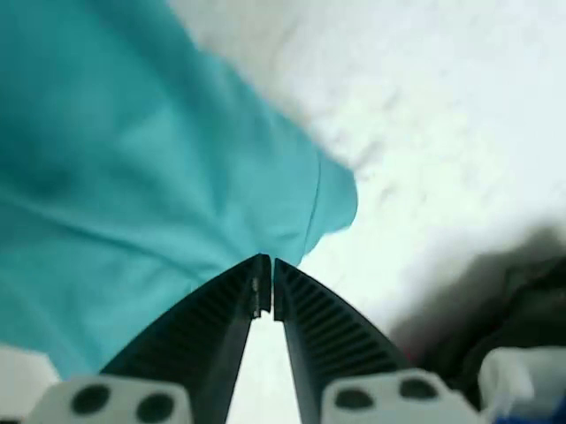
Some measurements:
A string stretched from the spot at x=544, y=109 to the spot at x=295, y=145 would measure 11.2cm.
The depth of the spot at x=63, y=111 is 17.0cm.
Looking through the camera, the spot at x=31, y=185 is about 17.9cm away.
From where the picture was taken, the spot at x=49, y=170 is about 17.8cm away.
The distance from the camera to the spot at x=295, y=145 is 17.8cm.
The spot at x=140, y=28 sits 16.1cm from the camera.
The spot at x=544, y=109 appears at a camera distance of 17.9cm.
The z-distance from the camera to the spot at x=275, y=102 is 17.2cm.
